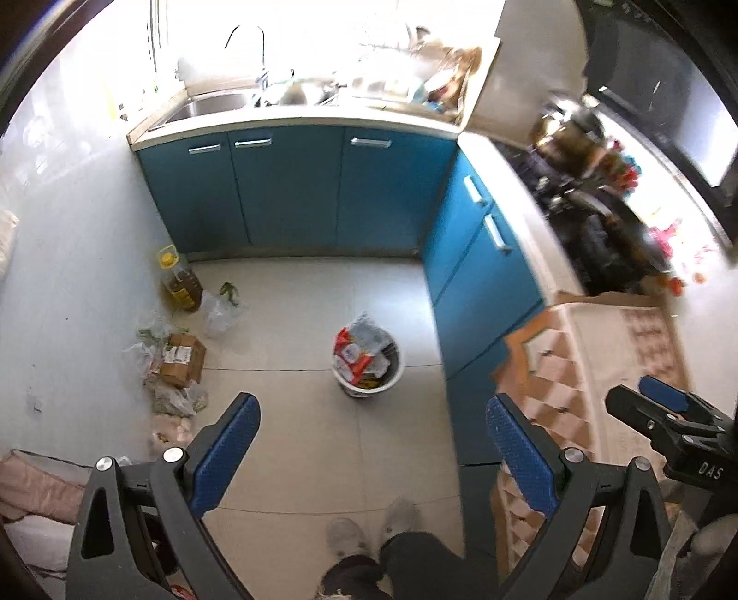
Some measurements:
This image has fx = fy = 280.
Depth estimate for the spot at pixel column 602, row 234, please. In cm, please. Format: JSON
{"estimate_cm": 50.4}
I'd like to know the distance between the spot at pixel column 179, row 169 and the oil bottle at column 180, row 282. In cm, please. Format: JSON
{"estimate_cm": 47.3}
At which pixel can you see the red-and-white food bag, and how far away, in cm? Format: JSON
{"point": [353, 353], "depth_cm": 89.4}
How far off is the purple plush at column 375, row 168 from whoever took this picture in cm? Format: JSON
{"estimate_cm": null}
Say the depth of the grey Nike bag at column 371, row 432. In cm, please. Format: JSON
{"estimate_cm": null}
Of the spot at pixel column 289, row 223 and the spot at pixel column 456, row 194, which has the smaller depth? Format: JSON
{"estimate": "spot at pixel column 456, row 194"}
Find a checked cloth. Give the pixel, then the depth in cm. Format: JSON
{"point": [595, 351], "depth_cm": 40.4}
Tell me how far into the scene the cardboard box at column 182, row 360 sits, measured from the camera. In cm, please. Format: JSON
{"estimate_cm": 88.5}
